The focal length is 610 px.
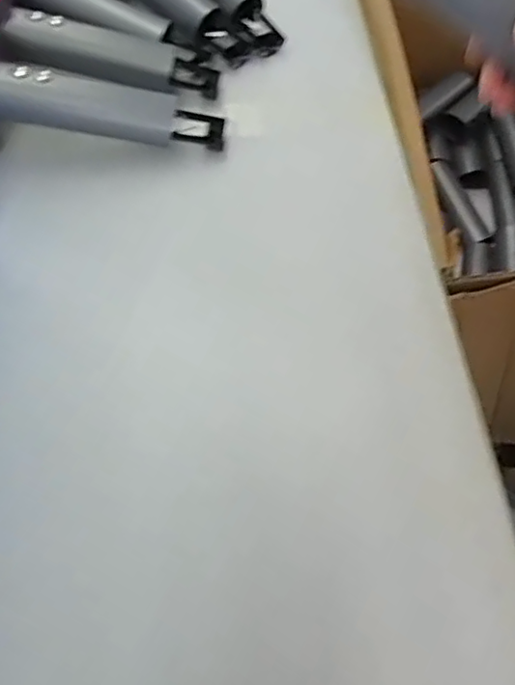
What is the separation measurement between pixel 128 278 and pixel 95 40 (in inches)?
7.91

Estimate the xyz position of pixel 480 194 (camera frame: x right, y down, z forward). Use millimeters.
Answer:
(273, -183, 723)

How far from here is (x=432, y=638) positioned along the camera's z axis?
288mm

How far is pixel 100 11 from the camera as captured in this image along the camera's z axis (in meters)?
0.460

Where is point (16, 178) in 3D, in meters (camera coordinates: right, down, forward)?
(-0.174, -0.120, 0.428)

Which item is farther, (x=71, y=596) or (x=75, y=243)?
(x=75, y=243)

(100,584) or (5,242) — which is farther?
(5,242)

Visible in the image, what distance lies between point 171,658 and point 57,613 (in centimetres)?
5.3

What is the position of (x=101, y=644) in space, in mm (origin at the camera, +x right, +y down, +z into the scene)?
(-66, 126, 277)

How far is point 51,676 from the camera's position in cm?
26.1

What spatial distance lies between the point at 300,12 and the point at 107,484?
436 millimetres

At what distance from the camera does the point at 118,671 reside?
27.0cm

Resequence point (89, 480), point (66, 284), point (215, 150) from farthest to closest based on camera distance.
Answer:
1. point (215, 150)
2. point (66, 284)
3. point (89, 480)

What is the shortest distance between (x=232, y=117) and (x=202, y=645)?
35.4 centimetres

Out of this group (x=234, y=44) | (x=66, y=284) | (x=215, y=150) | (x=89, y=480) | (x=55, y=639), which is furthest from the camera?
(x=234, y=44)

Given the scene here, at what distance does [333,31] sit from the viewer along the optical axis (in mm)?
523

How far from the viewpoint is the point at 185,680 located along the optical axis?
27.6 cm

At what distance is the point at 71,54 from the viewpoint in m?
0.441

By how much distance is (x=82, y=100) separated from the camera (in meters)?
0.404

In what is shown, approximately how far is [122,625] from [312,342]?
0.182 metres

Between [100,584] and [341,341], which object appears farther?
[341,341]

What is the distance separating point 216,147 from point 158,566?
28.3 centimetres

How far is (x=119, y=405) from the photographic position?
351 millimetres
